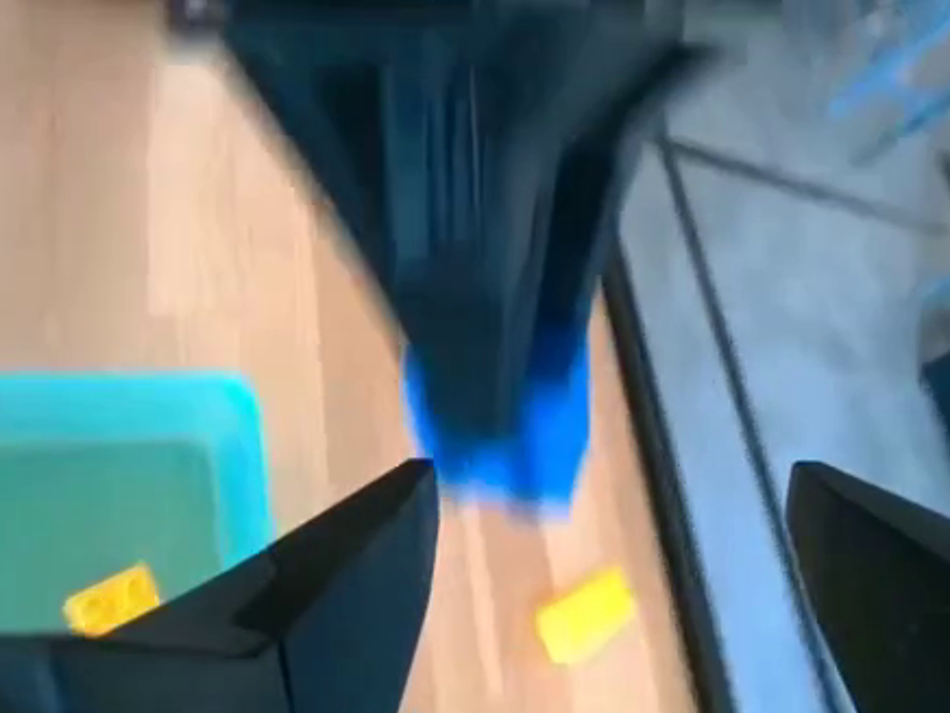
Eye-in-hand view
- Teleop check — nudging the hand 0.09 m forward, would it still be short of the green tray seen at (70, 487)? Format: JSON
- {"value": true}
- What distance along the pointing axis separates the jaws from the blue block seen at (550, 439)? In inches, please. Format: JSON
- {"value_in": 1.2}
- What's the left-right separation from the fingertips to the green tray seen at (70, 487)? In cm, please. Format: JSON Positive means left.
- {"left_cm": 23.0}
